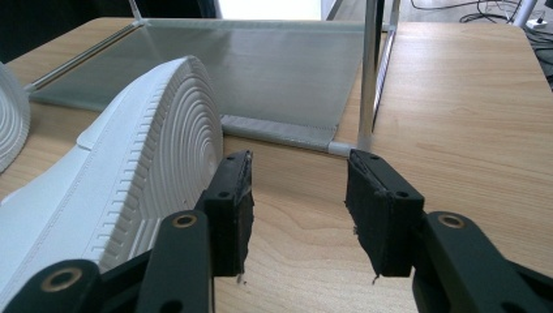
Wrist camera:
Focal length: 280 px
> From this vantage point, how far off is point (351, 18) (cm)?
190.3 cm
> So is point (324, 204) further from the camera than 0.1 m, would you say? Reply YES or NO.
YES
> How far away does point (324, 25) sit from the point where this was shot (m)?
0.437 m
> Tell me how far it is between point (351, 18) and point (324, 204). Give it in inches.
78.6 in
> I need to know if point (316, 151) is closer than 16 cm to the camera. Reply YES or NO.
NO
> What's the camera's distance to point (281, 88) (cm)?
33.4 cm
